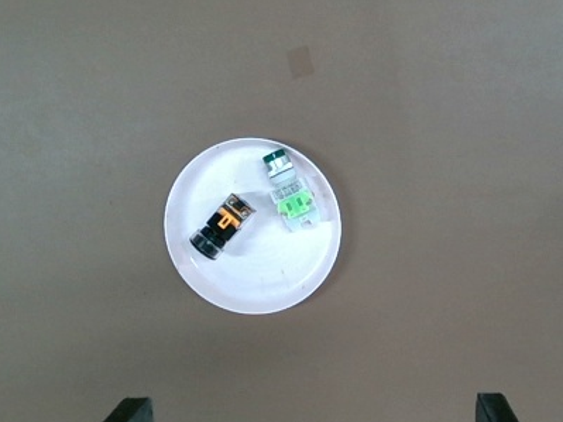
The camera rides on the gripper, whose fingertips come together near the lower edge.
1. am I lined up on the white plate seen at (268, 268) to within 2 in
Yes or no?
No.
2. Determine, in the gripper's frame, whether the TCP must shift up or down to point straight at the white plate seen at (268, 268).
Down.
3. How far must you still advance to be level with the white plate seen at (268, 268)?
~421 mm.
